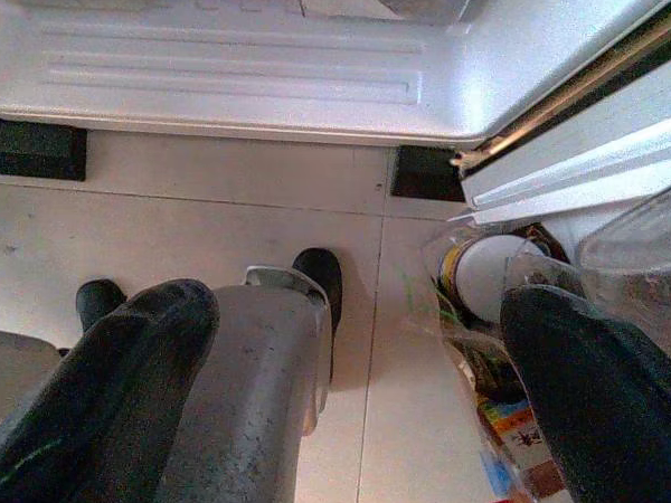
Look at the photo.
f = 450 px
**Question:** Between the spot at <105, 100> and the spot at <13, 275>, which is nearer the lens?
**Answer:** The spot at <105, 100>

**Question:** What's the z-distance of the spot at <641, 398> from the camera in meters?
**Answer:** 0.063m

**Question:** Which sits further from the lens, the spot at <38, 17> or the spot at <661, 148>?
**Answer:** The spot at <38, 17>

**Question:** Which is further into the scene, the spot at <321, 60> or the spot at <454, 478>?
**Answer:** The spot at <454, 478>

